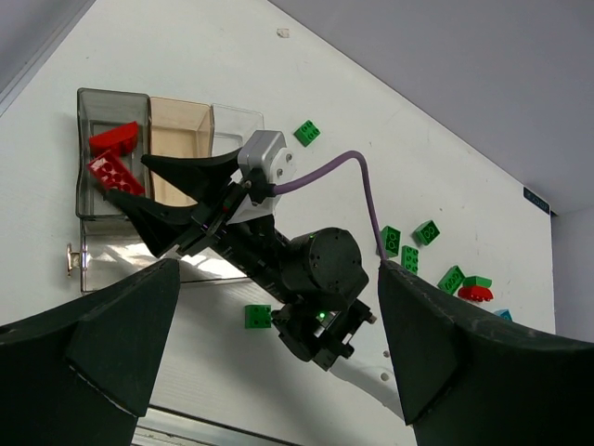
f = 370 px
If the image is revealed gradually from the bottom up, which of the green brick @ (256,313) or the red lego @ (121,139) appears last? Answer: the red lego
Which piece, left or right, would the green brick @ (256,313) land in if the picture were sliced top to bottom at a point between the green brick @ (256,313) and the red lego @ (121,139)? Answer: right
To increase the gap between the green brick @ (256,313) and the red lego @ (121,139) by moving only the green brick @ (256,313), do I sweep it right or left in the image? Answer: right
